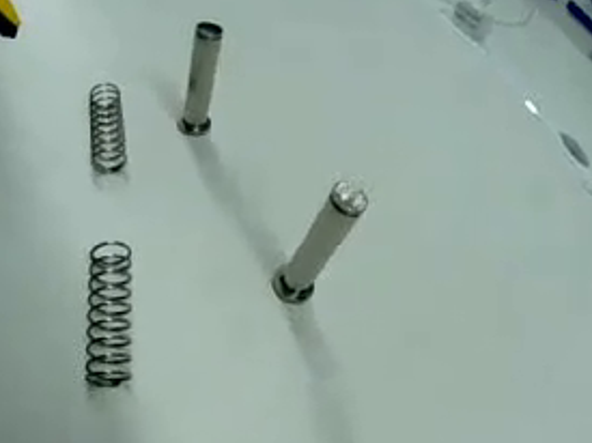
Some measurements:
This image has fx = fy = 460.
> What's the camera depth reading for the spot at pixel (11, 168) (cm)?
Approximately 17.4 cm.
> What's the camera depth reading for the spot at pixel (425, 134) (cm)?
Approximately 28.7 cm.
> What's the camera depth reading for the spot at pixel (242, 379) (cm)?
Approximately 15.2 cm.
